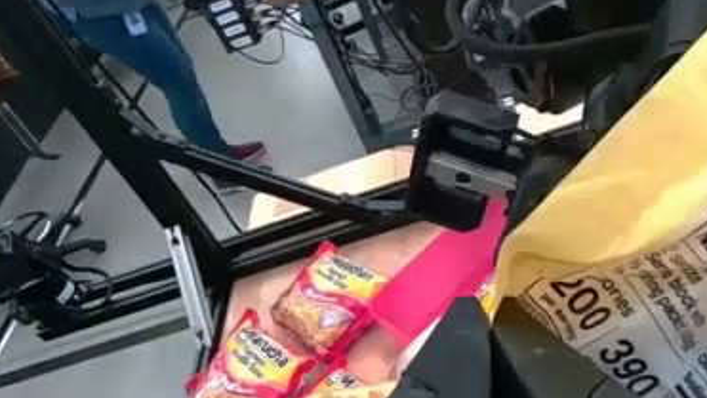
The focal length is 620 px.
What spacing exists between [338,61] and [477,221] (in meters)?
2.142

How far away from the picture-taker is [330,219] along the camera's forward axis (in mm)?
850

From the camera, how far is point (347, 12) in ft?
8.625

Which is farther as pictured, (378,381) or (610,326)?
(378,381)

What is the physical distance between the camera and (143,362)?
247.8cm

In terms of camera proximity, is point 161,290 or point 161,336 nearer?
point 161,290

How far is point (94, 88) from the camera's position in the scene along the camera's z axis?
2.360 ft

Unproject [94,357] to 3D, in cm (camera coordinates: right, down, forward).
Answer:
(-103.9, 64.6, 264.2)

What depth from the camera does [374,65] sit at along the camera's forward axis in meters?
2.533

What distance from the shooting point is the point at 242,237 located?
0.893 m

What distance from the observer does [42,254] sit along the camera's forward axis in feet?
3.033

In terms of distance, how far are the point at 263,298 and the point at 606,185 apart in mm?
742

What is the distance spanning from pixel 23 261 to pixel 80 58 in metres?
0.328

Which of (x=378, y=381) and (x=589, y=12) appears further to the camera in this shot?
(x=378, y=381)

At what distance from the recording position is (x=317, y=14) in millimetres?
2228

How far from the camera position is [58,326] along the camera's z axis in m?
0.940

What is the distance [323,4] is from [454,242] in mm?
1745

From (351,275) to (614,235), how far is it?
62.0 cm

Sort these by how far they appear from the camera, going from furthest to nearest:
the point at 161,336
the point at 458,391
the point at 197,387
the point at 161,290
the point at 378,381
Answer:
the point at 161,336 > the point at 161,290 > the point at 197,387 > the point at 378,381 > the point at 458,391

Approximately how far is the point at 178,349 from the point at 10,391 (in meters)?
0.804

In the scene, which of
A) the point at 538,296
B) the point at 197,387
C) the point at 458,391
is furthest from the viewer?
the point at 197,387

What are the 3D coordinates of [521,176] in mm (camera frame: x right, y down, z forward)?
(62, -8, 224)

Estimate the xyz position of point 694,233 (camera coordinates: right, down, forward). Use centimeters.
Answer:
(4.9, 0.5, 8.3)
